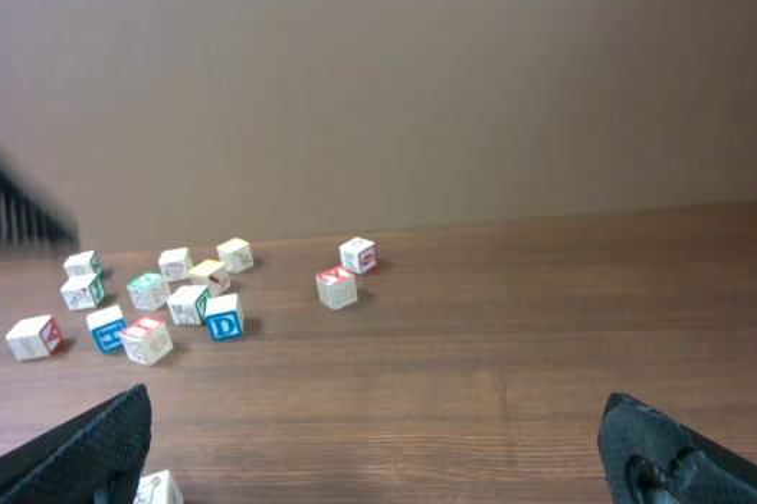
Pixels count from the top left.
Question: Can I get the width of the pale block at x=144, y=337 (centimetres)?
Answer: 4.0 centimetres

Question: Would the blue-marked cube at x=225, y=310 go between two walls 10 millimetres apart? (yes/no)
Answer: no

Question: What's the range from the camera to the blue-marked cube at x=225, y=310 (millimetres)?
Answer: 437 millimetres

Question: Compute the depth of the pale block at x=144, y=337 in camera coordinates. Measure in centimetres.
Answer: 41.4 centimetres

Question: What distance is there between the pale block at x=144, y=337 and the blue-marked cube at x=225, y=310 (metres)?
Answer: 0.072 metres

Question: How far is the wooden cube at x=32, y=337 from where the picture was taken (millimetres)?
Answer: 440 millimetres

